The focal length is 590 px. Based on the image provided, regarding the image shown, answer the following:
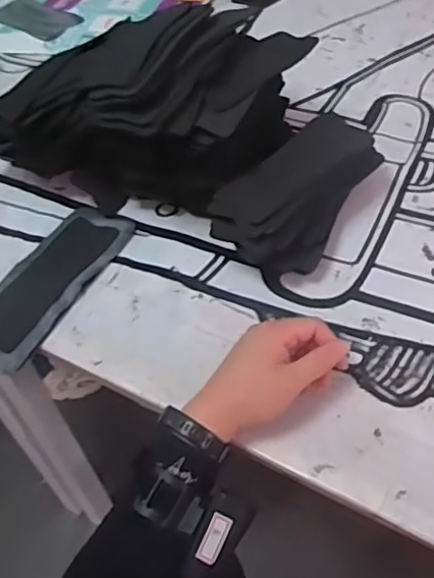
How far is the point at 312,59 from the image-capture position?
0.995 meters

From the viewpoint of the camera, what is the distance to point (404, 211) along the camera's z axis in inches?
28.27

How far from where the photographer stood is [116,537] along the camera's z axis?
510mm

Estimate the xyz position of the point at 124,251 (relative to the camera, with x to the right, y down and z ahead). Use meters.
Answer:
(-0.112, -0.047, 0.731)

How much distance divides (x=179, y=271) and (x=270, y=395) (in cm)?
22.9

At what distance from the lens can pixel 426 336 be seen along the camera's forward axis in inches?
23.47

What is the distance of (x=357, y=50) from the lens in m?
1.003

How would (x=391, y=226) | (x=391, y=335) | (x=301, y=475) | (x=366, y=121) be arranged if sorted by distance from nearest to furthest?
(x=301, y=475) < (x=391, y=335) < (x=391, y=226) < (x=366, y=121)

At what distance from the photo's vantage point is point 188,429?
0.521 metres

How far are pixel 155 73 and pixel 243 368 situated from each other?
0.319 meters

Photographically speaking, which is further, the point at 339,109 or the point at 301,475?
the point at 339,109

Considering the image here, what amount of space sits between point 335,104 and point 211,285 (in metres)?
0.395

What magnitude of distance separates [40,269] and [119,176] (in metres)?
0.147

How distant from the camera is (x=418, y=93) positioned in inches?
34.82

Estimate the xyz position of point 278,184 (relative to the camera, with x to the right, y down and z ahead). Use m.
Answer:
(0.067, -0.113, 0.624)

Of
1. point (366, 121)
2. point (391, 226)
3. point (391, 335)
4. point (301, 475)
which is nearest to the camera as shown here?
point (301, 475)

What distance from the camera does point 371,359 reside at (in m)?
0.589

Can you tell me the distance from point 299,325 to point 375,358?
0.331ft

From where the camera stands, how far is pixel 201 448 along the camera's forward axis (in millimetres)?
515

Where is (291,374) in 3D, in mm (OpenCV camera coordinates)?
(67, 75, 526)

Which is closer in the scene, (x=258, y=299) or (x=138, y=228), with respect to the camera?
(x=258, y=299)

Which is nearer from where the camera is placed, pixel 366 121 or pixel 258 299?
pixel 258 299

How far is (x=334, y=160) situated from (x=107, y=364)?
1.080ft
